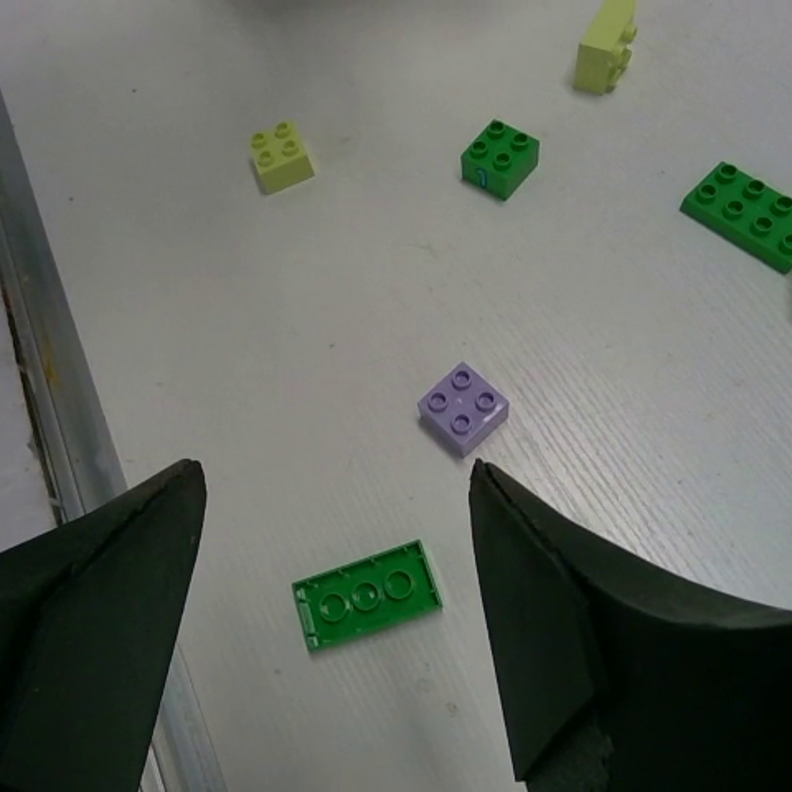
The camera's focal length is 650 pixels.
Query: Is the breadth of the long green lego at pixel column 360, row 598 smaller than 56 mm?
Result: Yes
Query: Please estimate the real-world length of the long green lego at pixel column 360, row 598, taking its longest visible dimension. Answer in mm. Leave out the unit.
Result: 64
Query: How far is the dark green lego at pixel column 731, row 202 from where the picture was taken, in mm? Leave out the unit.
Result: 331
